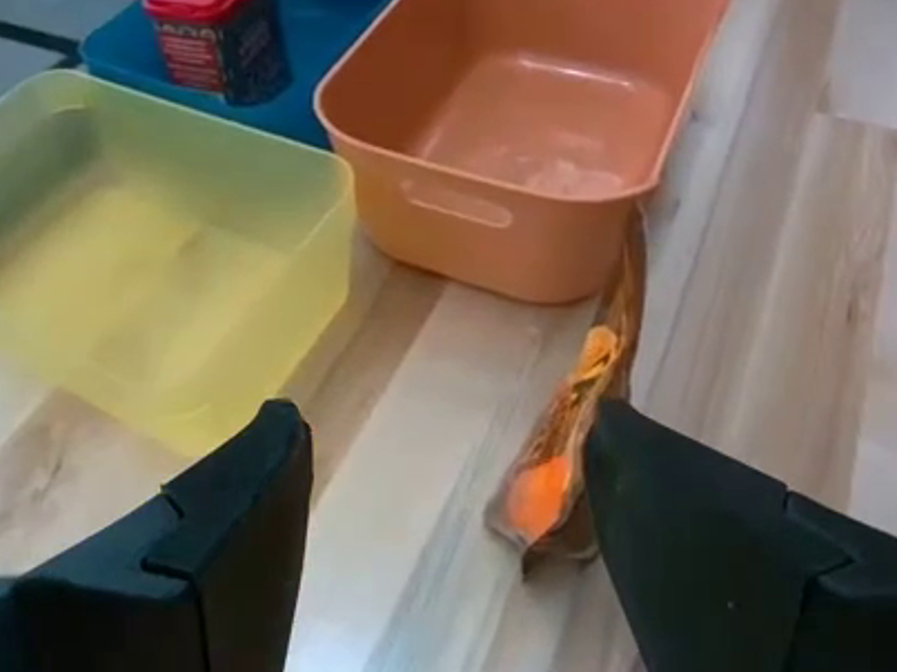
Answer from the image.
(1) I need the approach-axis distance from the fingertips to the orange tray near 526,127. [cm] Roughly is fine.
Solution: 32
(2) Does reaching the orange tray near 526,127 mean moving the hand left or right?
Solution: right
